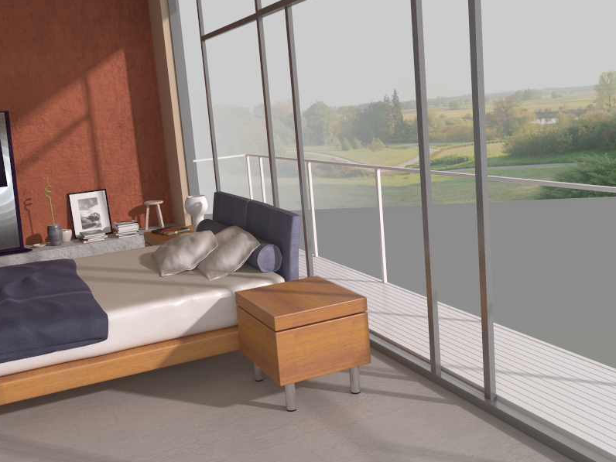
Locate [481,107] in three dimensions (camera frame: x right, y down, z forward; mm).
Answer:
(840, -596, 3349)

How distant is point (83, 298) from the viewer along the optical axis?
4233 mm

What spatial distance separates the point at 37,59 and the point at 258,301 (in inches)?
214

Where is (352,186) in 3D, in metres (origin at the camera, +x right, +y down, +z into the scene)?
(1.61, -1.61, 25.02)

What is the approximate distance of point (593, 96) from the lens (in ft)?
73.8

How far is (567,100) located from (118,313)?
21553 mm

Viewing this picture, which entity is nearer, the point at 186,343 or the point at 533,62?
the point at 186,343

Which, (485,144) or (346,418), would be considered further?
(346,418)

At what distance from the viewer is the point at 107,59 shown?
8186 millimetres

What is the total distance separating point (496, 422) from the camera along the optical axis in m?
3.50

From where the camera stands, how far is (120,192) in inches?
333

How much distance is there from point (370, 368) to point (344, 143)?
822 inches

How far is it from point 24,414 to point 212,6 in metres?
23.0

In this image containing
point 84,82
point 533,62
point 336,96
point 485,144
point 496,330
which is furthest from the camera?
point 336,96

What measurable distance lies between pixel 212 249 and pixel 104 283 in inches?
30.3

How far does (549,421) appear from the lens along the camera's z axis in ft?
10.9

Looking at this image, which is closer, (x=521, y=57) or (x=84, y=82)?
(x=84, y=82)

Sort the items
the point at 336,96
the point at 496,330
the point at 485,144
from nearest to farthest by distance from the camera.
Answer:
the point at 485,144, the point at 496,330, the point at 336,96

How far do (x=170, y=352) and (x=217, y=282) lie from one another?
554mm

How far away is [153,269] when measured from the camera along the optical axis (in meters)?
4.92

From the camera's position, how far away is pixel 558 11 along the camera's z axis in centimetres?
2223

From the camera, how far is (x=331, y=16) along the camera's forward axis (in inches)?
943

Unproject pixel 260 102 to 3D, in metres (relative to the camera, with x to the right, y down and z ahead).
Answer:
(-1.76, -4.74, 25.22)
